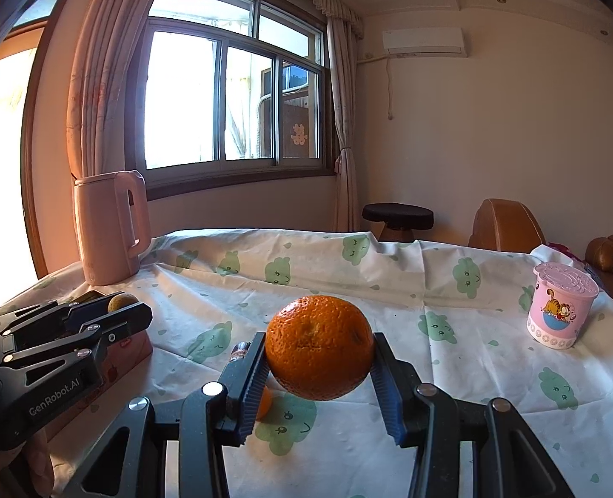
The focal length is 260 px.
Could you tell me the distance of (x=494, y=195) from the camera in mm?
1835

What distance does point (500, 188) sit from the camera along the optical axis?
5.834 feet

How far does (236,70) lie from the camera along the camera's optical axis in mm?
1434

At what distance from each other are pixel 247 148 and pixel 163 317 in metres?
1.610

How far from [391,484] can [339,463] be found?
39 mm

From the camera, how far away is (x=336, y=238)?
0.419 m

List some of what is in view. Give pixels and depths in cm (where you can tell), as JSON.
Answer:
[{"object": "pink cartoon cup", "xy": [563, 310]}, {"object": "dark stool", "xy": [397, 218], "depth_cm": 188.8}]

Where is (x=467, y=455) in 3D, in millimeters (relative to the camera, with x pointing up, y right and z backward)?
(-144, 114, -114)

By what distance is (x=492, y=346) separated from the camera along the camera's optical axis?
22.4 centimetres

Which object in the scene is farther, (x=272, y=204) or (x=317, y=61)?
(x=317, y=61)

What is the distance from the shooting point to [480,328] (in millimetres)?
258

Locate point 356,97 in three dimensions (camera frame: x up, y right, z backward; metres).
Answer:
(1.565, 0.492, -2.325)

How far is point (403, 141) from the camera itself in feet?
7.257

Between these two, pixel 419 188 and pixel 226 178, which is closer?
pixel 226 178

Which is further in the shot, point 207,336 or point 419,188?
point 419,188

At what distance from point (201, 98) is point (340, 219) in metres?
1.607

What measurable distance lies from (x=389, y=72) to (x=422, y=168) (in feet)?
3.439

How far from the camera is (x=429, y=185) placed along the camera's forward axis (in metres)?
2.182
